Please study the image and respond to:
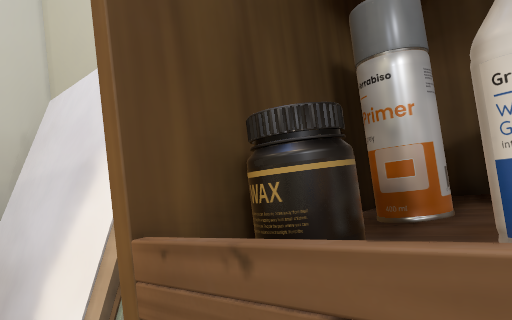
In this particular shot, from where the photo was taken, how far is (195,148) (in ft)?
0.882

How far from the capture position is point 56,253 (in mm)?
803

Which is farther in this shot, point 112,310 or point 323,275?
point 112,310

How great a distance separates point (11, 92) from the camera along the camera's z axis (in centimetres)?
139.3

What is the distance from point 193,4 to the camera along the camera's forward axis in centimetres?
28.6

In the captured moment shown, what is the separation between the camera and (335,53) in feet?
1.436

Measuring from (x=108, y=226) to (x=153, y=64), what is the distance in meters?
0.508

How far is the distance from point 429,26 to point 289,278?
1.526 feet

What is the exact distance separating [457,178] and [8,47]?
1.577m

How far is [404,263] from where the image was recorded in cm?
11.1

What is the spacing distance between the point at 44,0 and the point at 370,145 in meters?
1.622

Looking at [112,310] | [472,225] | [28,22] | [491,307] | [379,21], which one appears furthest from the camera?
[28,22]

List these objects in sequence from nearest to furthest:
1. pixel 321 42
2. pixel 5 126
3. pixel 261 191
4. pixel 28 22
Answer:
1. pixel 261 191
2. pixel 321 42
3. pixel 5 126
4. pixel 28 22

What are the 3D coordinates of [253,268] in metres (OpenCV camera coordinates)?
(-0.001, 0.045, 0.154)

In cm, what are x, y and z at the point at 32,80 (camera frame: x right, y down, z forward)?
(-87.1, -31.0, 145.1)

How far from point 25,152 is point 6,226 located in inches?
13.62

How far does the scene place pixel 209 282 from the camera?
0.174 meters

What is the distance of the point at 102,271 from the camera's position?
2.113ft

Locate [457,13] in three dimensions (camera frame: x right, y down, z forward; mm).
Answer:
(252, -184, 466)

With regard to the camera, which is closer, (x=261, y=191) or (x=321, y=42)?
(x=261, y=191)

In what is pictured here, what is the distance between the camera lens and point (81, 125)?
1019 mm

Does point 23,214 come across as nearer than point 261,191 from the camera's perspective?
No

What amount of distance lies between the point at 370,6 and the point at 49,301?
2.536ft
